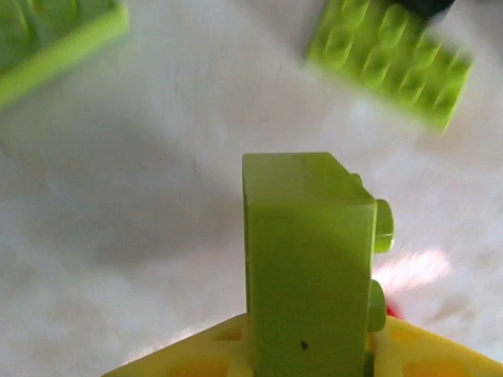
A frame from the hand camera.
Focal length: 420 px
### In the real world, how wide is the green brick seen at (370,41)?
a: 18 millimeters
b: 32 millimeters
b

